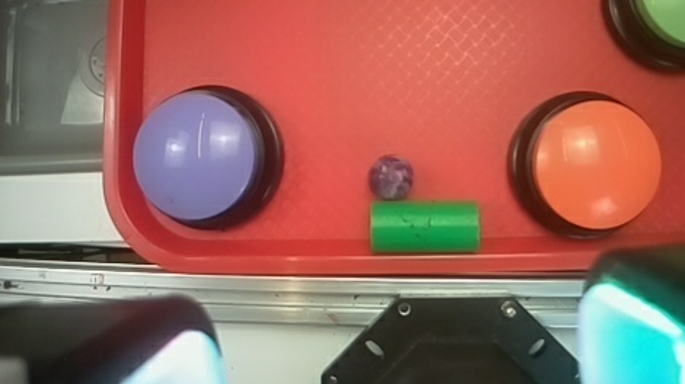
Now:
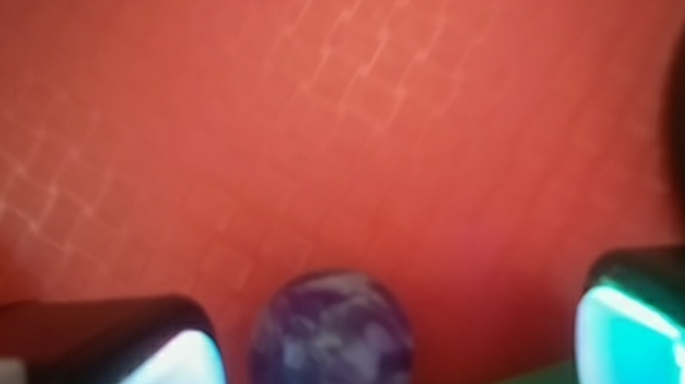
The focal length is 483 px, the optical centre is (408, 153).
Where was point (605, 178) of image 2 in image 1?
[486, 153]
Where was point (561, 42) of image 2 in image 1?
[485, 106]
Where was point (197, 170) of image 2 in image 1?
[361, 117]
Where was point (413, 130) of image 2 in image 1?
[429, 122]
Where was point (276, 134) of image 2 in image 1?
[387, 112]
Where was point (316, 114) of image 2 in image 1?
[401, 109]
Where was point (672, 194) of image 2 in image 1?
[507, 164]
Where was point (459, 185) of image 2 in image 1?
[439, 142]
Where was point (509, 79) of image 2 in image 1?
[464, 114]
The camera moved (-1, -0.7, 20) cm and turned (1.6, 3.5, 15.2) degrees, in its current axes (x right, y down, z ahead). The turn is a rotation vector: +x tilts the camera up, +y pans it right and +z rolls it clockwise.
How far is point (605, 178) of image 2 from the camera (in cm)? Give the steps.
Match in image 1: (486, 153)
Lens distortion: small
With the camera's turn undone = (486, 153) rotated by (-1.6, -3.5, -15.2) degrees = (455, 150)
Disparity in x = 455 − 605 = -150 px
Pixels from centre = 455 − 408 = 47 px
Depth = (focal length × move right − pixels from centre × move ahead) ÷ disparity = (483 × (-1) − 47 × 20) ÷ (-150) = (-483 − 940) ÷ (-150) = -1423 ÷ (-150) = 9.5 cm
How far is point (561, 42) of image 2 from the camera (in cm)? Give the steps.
Match in image 1: (485, 106)
Lens distortion: small
With the camera's turn undone = (485, 106) rotated by (-1.6, -3.5, -15.2) degrees = (442, 105)
Disparity in x = 442 − 561 = -119 px
Pixels from centre = 442 − 408 = 34 px
Depth = (focal length × move right − pixels from centre × move ahead) ÷ disparity = (483 × (-1) − 34 × 20) ÷ (-119) = (-483 − 680) ÷ (-119) = -1163 ÷ (-119) = 9.8 cm
